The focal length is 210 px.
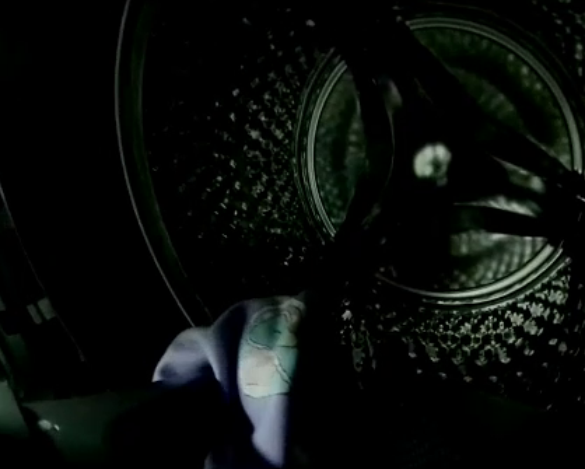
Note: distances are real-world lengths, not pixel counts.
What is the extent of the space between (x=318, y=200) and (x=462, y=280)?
1.107 feet

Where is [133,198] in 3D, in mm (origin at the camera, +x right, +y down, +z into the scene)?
(-119, -31, 141)

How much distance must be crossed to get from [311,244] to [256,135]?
9.55 inches

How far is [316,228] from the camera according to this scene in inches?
18.90

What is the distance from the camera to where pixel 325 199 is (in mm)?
470

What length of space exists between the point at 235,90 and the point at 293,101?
0.425 feet

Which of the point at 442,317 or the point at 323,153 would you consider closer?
the point at 442,317

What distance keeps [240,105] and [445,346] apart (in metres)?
0.481

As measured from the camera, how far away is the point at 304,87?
36.2 centimetres

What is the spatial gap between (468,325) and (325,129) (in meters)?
0.454

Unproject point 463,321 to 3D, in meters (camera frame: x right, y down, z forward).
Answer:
(0.305, 0.142, 0.286)

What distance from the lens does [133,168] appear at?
0.472 ft

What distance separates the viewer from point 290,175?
0.432 meters

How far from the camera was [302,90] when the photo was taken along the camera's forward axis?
365 millimetres

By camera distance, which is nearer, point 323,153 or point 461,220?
point 461,220

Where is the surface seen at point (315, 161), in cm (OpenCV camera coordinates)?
(4.8, -15.6, 44.9)

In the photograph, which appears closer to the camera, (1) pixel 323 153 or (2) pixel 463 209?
(2) pixel 463 209

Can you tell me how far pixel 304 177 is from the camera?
0.459 m

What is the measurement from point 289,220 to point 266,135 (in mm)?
164

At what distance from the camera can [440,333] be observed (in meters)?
0.283

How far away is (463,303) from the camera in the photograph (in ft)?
1.041
